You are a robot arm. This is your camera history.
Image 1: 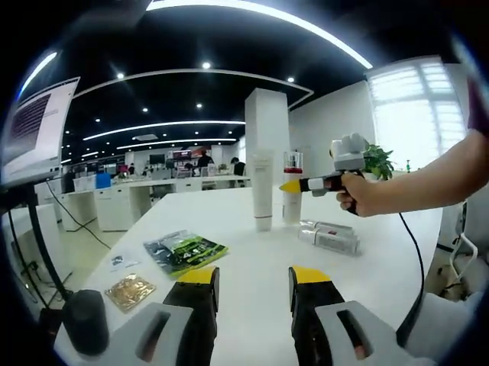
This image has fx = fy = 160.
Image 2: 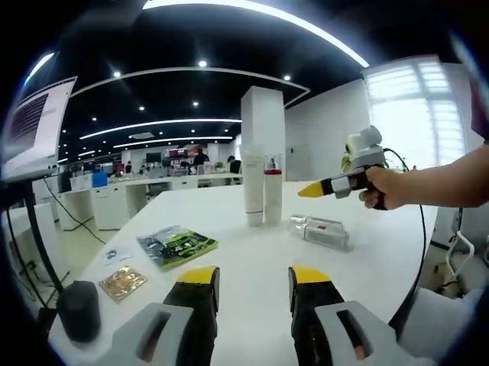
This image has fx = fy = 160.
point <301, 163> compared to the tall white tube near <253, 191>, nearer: tall white tube near <253, 191>
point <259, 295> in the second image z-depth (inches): 6
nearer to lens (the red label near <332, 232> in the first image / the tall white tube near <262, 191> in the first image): red label
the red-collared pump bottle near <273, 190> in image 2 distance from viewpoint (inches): 15
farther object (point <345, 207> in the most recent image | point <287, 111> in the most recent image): point <287, 111> in the most recent image
